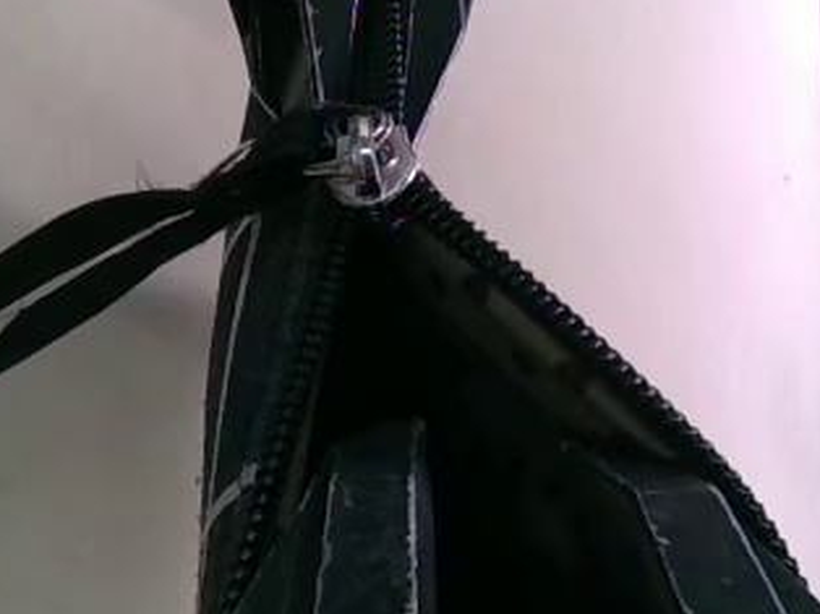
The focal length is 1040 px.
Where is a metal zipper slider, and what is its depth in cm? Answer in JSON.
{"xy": [372, 165], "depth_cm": 10.6}
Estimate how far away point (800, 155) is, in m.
0.481
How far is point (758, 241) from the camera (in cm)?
41.5
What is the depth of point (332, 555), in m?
0.068
